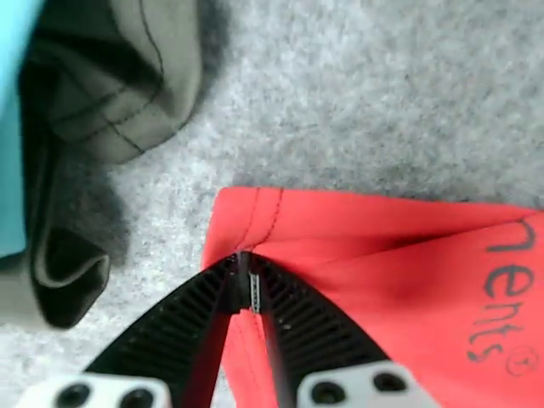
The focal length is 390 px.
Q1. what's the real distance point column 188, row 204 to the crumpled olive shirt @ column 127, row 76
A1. 4.0 cm

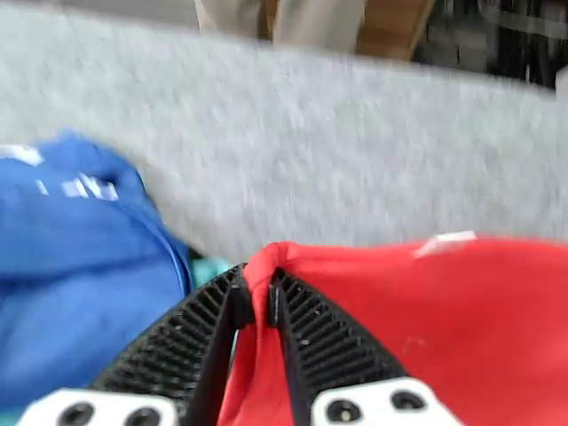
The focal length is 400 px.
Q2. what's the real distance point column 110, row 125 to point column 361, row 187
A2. 19.2 cm

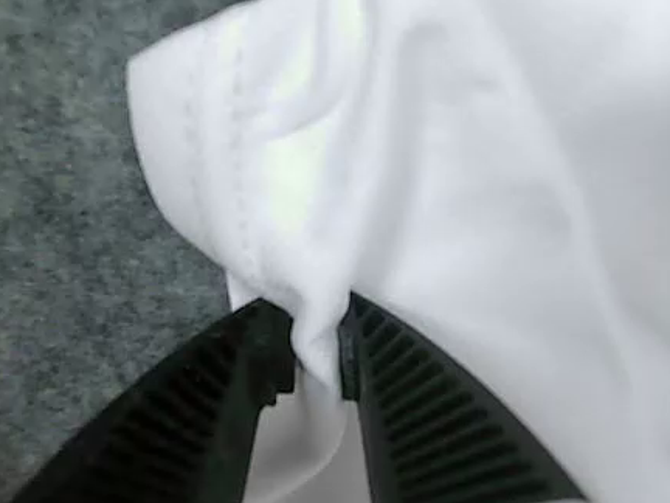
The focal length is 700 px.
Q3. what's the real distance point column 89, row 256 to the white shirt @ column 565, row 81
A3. 8.2 cm

